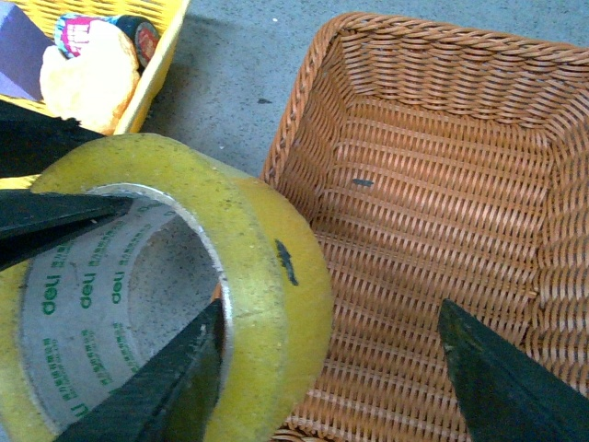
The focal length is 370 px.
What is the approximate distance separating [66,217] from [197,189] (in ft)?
0.130

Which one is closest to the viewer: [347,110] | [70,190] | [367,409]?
[70,190]

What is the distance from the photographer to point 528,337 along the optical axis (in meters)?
0.250

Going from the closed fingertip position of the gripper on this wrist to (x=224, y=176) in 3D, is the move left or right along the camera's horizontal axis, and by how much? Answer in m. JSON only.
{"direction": "left", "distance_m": 0.028}

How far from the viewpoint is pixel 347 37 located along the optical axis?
0.285 metres

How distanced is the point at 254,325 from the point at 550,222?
26.7 centimetres

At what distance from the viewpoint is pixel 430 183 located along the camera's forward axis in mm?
290

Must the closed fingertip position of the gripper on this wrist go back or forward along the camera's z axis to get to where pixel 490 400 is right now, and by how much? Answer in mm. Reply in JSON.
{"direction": "back", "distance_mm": 23}

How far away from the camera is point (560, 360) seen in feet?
0.751

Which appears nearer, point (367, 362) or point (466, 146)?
point (367, 362)

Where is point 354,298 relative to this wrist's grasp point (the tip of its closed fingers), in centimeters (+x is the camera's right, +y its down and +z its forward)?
(3.6, 3.1, 16.8)

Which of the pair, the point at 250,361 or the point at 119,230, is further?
the point at 119,230

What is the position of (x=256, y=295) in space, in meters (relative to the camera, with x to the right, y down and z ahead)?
(-0.010, 0.017, 0.092)

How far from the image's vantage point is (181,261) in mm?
296

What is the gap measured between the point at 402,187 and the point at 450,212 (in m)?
0.041

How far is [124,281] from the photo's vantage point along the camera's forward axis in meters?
0.158

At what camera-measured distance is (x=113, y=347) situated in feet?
0.485

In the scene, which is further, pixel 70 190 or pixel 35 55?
pixel 35 55

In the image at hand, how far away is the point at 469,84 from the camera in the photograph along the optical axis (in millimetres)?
289

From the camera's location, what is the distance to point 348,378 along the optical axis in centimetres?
25.2

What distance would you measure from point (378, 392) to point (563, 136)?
0.797 feet

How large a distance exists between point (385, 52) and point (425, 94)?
0.049 m

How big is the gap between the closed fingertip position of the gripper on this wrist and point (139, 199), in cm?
7.1

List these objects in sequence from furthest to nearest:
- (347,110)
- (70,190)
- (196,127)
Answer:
(196,127) > (347,110) > (70,190)

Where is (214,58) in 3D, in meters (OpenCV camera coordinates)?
(-0.080, -0.167, 0.364)

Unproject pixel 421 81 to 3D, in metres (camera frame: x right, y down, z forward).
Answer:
(0.104, -0.118, 0.299)

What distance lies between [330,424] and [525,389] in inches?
8.08
